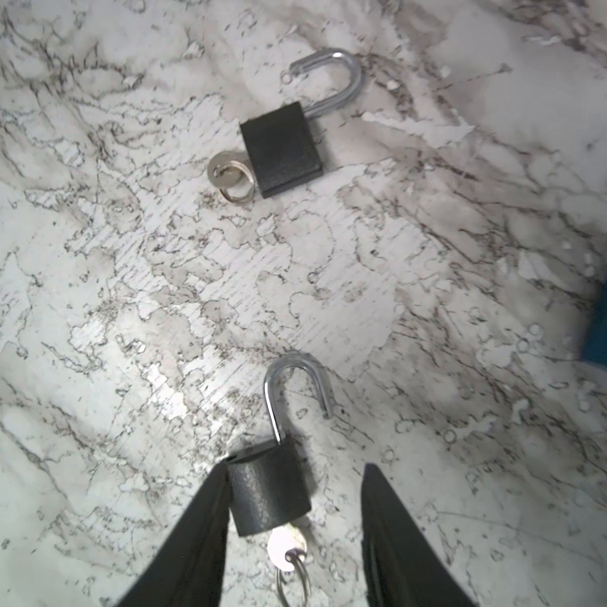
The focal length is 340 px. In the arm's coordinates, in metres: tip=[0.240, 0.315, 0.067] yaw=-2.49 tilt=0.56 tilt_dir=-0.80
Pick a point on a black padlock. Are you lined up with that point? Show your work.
Black padlock: pixel (269, 493)
Going straight down, the gripper lands at: (304, 426)
Gap right in the image: about -0.014 m
Gap up in the image: about -0.021 m
Image right, in the arm's axes = (cos(yaw), sin(yaw)) = (cos(-2.49), sin(-2.49)) = (-0.795, -0.606)
Image up, in the arm's axes = (-sin(yaw), cos(yaw)) = (0.606, -0.795)
Move = gap right * image right + gap up * image up = -0.014 * (-0.795, -0.606) + (-0.021) * (0.606, -0.795) = (-0.002, 0.025) m
Goal = tip + move = (0.240, 0.315) + (-0.002, 0.025) = (0.238, 0.340) m
Distance to move = sqrt((-0.002)^2 + 0.025^2) = 0.025 m
Lined up (within 0.02 m)? 0.025 >= 0.02, so no
